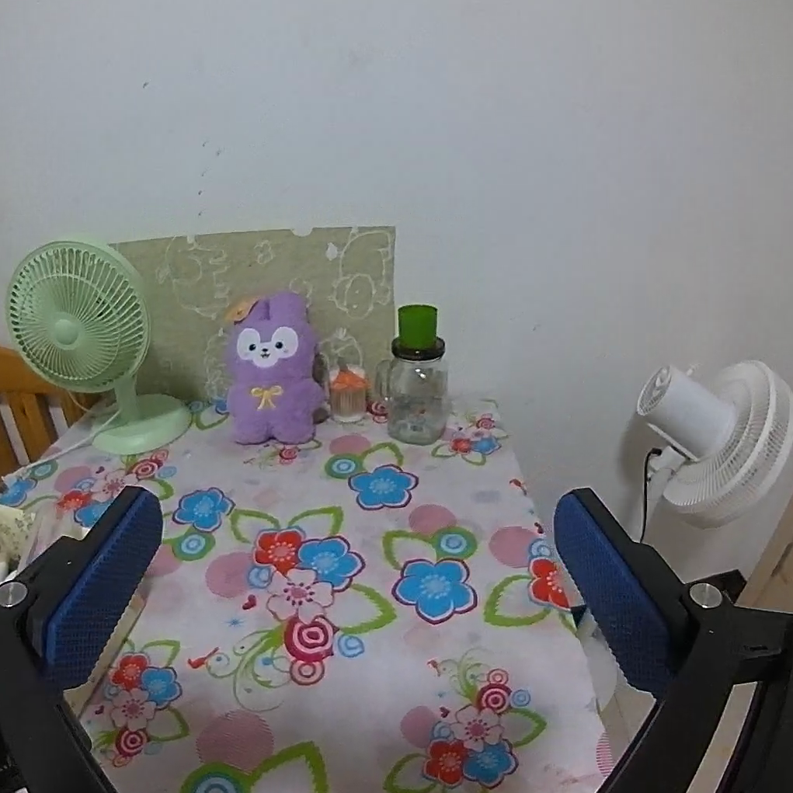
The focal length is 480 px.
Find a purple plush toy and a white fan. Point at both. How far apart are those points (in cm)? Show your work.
Purple plush toy: pixel (276, 397), depth ≈ 65.8 cm
White fan: pixel (729, 432), depth ≈ 56.7 cm
Gap in the image plane ≈ 69.1 cm
Depth gap = 65.8 − 56.7 = 9.1 cm
Distance = √(gap in the image plane² + depth gap²) = √(69.1² + 9.1²) = 69.7 cm
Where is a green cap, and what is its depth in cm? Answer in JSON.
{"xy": [419, 319], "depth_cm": 60.8}
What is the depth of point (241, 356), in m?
0.680
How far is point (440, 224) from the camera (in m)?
0.695
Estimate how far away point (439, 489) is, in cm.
56.0
